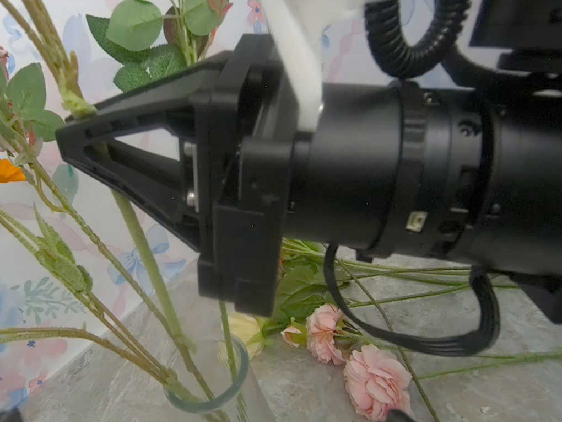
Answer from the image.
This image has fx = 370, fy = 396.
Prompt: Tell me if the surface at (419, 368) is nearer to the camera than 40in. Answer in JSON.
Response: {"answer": true}

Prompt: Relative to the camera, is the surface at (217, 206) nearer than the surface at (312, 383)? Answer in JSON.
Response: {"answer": true}

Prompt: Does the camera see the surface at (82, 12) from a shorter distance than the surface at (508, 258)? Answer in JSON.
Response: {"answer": false}

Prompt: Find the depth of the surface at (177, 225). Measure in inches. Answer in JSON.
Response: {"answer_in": 5.9}

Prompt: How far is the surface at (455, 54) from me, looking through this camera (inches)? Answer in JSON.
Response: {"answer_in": 5.8}

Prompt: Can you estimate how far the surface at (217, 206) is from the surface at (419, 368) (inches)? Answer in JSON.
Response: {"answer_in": 17.3}

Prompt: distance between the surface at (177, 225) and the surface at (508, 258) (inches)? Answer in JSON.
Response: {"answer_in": 4.6}

